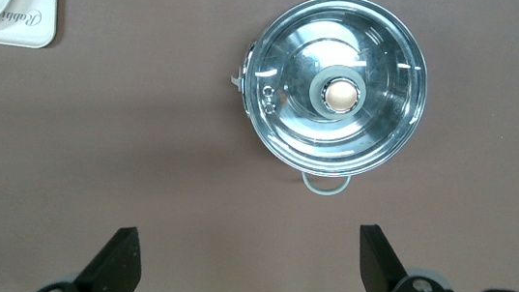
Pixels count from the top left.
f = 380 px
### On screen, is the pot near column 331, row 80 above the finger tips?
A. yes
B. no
A

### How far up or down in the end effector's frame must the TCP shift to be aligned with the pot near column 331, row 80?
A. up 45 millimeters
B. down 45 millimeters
A

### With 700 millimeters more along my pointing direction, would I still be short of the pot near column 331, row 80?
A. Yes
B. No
B

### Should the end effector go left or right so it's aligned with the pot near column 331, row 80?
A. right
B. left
A

